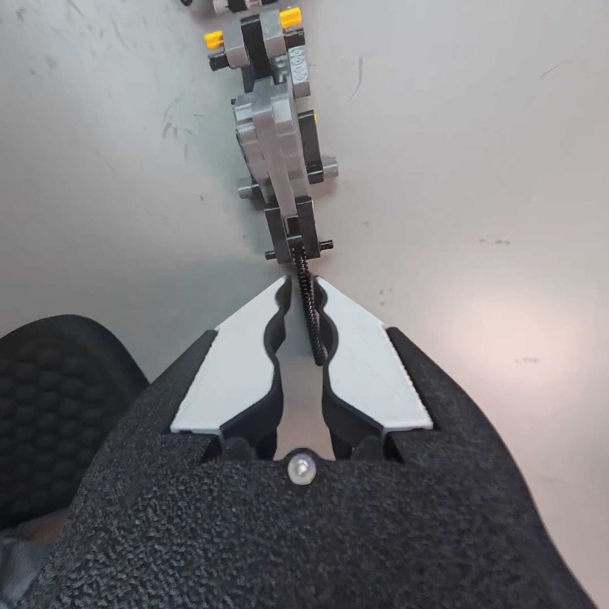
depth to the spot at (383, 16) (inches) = 5.2
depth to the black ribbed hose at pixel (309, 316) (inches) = 6.2
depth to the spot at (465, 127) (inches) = 5.4
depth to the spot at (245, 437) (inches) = 2.7
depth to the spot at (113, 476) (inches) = 2.1
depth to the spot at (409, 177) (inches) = 5.7
